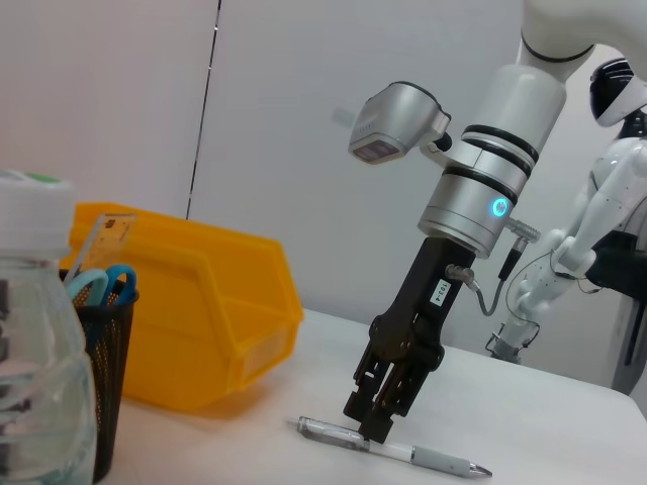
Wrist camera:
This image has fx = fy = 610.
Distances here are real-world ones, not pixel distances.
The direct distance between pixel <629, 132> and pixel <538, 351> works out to 849 millimeters.
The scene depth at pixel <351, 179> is 824 millimeters.
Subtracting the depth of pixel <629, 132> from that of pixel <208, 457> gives -1554 millimeters.
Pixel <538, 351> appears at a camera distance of 2317 millimeters.
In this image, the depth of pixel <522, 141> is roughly 453 millimeters.
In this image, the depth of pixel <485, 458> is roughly 466 millimeters.
